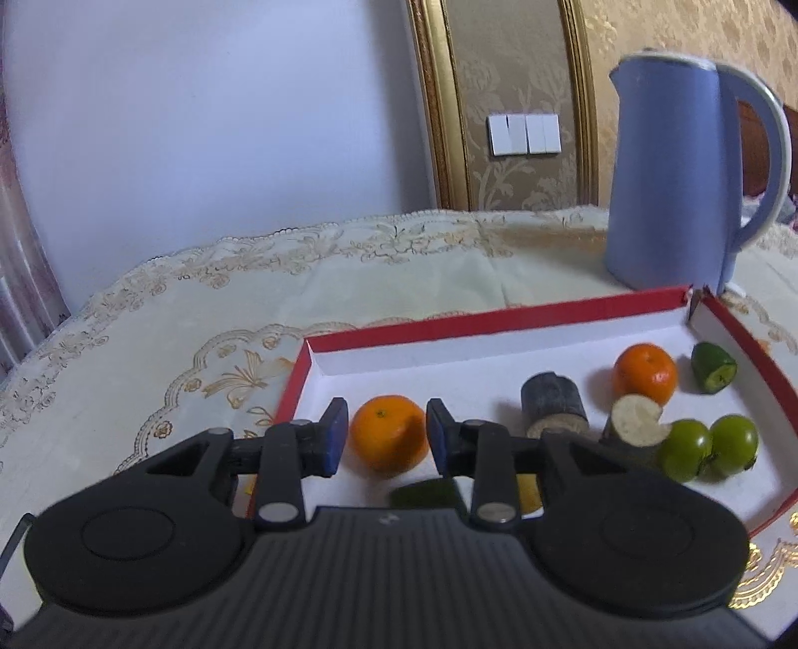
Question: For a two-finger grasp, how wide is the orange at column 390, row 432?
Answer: 4.2 cm

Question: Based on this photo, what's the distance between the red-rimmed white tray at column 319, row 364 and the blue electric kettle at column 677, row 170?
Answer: 33.8 cm

